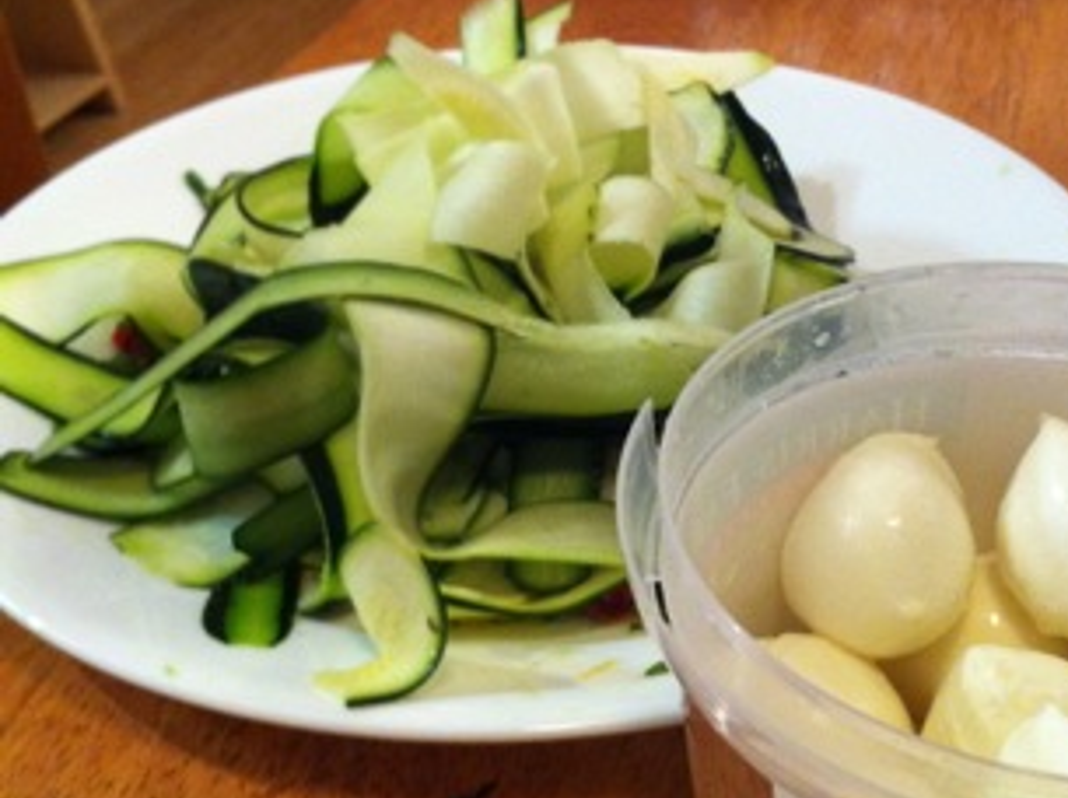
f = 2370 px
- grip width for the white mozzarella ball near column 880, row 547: 2.9 cm
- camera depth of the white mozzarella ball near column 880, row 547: 36.1 cm
